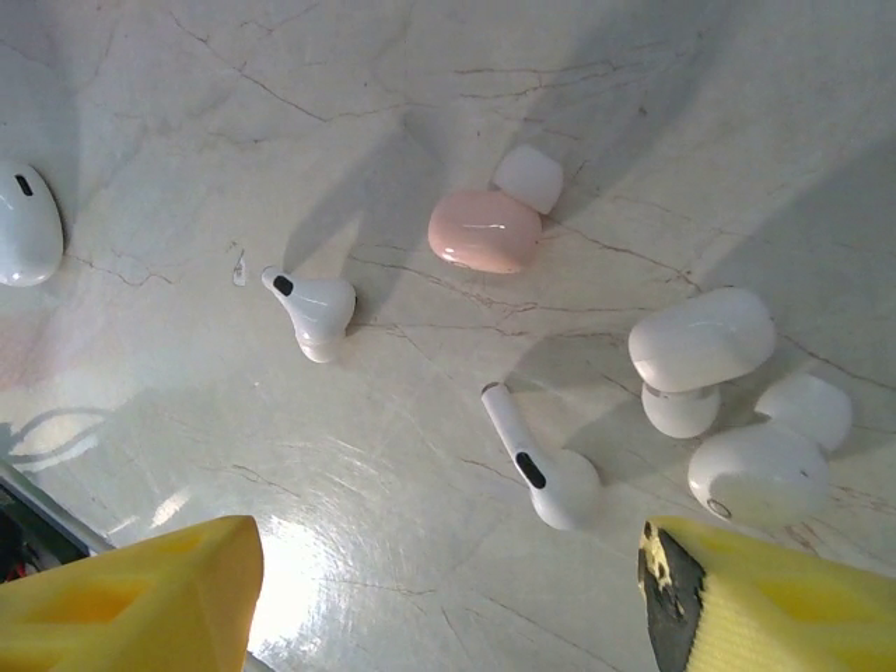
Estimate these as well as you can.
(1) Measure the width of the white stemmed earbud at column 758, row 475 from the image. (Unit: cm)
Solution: 1.6 cm.
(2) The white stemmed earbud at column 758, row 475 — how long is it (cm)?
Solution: 3.0 cm.
